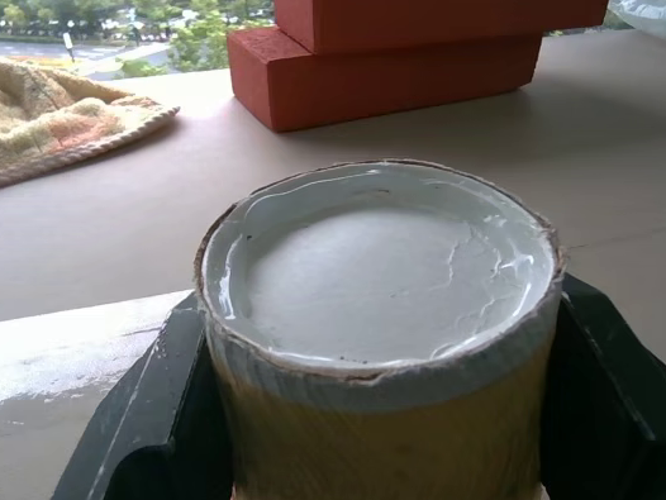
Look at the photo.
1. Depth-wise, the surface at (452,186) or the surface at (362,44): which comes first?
the surface at (452,186)
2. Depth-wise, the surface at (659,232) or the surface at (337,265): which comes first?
the surface at (337,265)
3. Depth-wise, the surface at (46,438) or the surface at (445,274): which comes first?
the surface at (445,274)
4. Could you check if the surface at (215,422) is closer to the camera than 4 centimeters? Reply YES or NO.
NO
